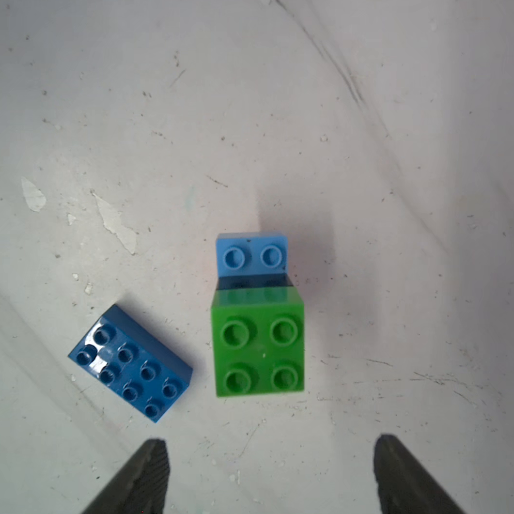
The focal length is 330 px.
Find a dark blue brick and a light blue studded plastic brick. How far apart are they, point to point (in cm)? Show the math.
Dark blue brick: at (116, 352), depth ≈ 18.5 cm
Light blue studded plastic brick: at (249, 253), depth ≈ 14.4 cm
Gap in the image plane ≈ 9.2 cm
Depth gap = 18.5 - 14.4 = 4.1 cm
Total distance = √(gap in the image plane² + depth gap²) = √(9.2² + 4.1²) = 10.1 cm
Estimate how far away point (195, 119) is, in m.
0.184
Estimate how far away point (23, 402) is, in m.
0.210
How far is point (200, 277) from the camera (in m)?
0.203
